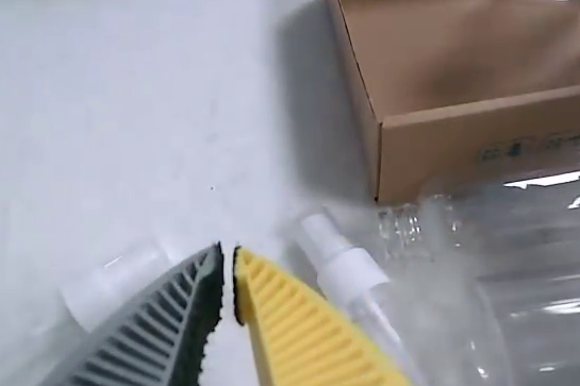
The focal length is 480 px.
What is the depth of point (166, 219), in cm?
21.2
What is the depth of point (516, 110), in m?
0.148
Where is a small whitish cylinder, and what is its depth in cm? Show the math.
Position in the image: (108, 283)
Edges: (71, 313), (157, 244)
Size in pixels = sqrt((157 - 71)^2 + (313 - 244)^2) = 110 px
True size ≈ 4.2 cm
Depth = focal length * true size / size in pixels = 480 * 4.2 / 110 = 18.3 cm
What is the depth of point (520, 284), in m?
0.163
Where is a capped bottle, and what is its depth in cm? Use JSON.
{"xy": [345, 267], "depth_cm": 16.5}
